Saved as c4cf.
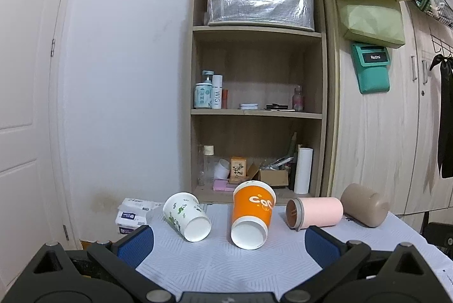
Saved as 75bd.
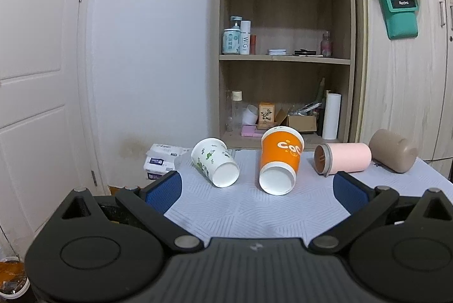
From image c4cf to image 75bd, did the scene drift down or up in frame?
up
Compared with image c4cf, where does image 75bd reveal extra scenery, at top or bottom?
bottom
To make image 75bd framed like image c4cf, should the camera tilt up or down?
up
